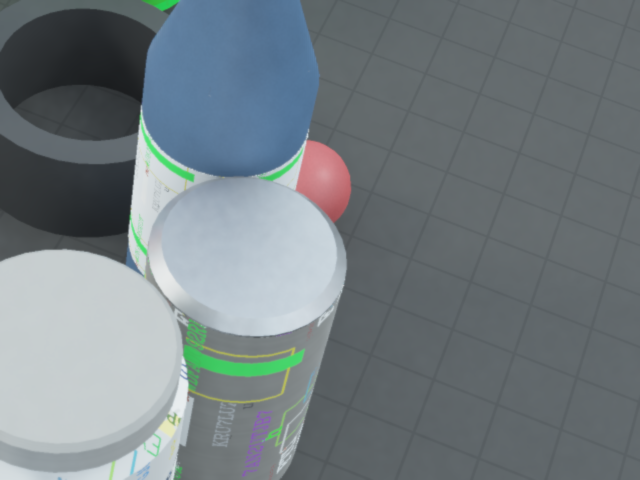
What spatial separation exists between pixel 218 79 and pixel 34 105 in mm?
210

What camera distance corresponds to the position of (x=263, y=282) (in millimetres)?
493

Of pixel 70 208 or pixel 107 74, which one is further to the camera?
pixel 107 74

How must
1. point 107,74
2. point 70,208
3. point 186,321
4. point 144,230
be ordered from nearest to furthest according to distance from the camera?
point 186,321
point 144,230
point 70,208
point 107,74

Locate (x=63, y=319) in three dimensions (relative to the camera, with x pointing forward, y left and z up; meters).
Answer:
(0.449, 0.075, -0.023)

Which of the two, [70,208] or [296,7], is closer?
[296,7]

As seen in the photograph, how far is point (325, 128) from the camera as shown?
0.705 metres

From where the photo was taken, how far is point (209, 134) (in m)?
0.511

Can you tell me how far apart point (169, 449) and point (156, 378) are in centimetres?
2.8

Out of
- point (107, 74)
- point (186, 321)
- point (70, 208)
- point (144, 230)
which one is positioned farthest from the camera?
point (107, 74)

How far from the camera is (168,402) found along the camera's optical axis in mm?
442

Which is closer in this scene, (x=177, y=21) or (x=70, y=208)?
(x=177, y=21)

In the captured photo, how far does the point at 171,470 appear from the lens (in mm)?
479

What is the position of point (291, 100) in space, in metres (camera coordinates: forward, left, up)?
(0.512, 0.010, 0.047)

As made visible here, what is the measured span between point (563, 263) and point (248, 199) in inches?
8.38

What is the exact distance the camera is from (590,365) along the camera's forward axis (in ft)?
2.120

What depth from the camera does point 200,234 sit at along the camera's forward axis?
50.1 centimetres

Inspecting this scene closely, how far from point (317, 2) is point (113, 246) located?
0.185 meters

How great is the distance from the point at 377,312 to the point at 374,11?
184 millimetres

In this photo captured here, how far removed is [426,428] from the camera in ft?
2.014

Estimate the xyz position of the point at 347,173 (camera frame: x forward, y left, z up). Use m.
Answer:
(0.650, -0.012, 0.028)

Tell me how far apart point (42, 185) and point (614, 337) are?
25.1 cm

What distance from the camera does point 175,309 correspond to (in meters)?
0.488
